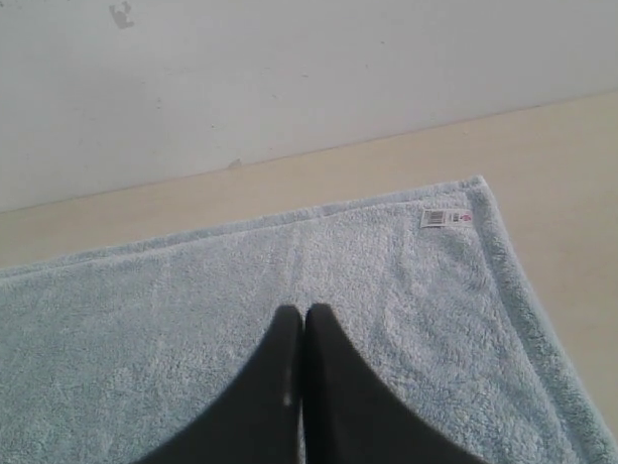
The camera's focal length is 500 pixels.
In the real scene, the towel at pixel (188, 310) and the tag at pixel (446, 218) are separated by 25.9 centimetres, point to point.
Pixel (267, 128) sits 68.9 centimetres from the camera.
The depth of the towel at pixel (188, 310) is 46.4 centimetres.
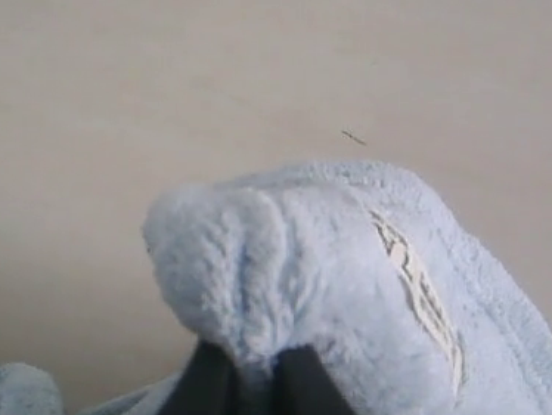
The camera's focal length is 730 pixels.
In the real scene, pixel (77, 71) and pixel (396, 27) are separated by 22.6 centimetres, point to point.
Pixel (484, 200) sits 43.7 centimetres from the camera.
The depth of pixel (502, 111) is 46.7 centimetres.
